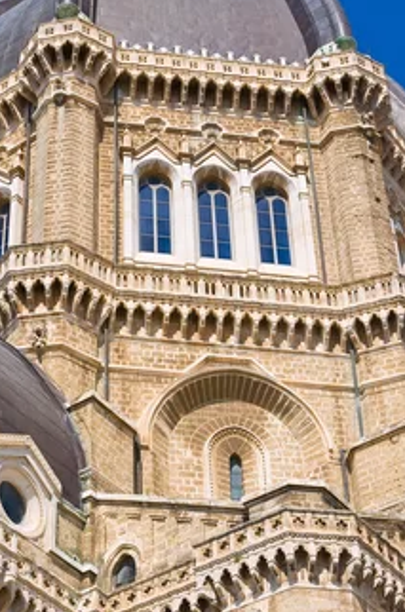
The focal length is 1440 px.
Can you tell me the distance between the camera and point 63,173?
42985 millimetres

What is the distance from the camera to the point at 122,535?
34259mm

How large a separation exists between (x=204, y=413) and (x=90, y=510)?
751 centimetres

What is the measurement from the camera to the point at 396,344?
4148 cm

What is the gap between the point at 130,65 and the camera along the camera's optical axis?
46.9 metres

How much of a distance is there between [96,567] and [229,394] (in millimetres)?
9360

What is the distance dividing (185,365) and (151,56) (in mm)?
11755

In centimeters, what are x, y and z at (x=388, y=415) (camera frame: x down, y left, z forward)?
(304, -517, 4009)

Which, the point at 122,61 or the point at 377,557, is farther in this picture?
the point at 122,61

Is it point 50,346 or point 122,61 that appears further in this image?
point 122,61

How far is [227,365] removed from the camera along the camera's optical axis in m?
41.1

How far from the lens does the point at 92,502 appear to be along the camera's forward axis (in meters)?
34.6

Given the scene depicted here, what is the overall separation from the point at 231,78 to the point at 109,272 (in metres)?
9.28

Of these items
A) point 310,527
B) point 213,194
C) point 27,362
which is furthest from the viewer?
point 213,194

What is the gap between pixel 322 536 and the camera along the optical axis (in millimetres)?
29715

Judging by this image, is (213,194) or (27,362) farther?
(213,194)

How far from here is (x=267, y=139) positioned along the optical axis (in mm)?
47162

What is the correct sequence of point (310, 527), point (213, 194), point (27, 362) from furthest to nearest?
point (213, 194)
point (27, 362)
point (310, 527)

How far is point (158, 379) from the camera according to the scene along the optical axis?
133ft

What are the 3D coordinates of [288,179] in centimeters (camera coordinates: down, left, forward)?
(-406, -275, 4666)

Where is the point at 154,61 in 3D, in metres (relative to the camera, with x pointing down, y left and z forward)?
(-7.95, 1.55, 47.26)

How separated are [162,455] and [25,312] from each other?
547 centimetres

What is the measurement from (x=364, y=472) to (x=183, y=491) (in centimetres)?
490
